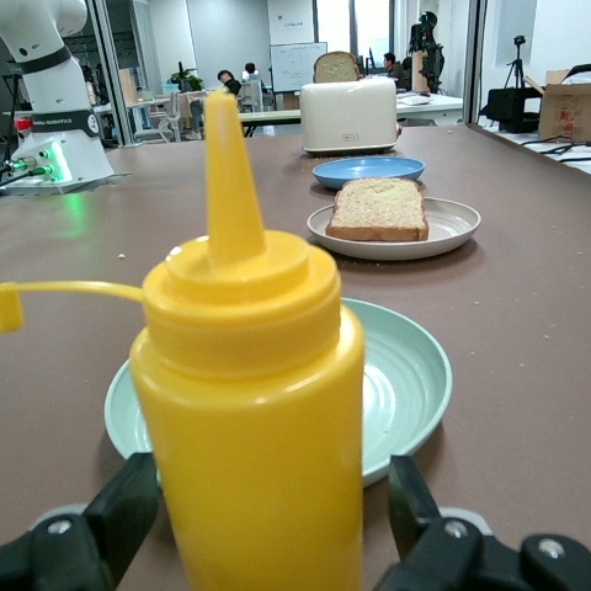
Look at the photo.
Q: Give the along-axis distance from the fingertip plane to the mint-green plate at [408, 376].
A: Counting only the direction the gripper points, the mint-green plate at [408, 376] is ahead of the jaw tips by 13.1 cm.
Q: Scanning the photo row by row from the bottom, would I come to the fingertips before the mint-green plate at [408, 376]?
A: Yes.
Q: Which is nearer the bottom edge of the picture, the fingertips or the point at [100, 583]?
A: The point at [100, 583] is closer to the bottom edge than the fingertips.
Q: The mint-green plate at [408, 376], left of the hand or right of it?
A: Relative to the end effector, the mint-green plate at [408, 376] falls on the right.
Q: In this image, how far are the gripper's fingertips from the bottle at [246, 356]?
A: The bottle at [246, 356] sits 10.0 cm from the gripper's fingertips.
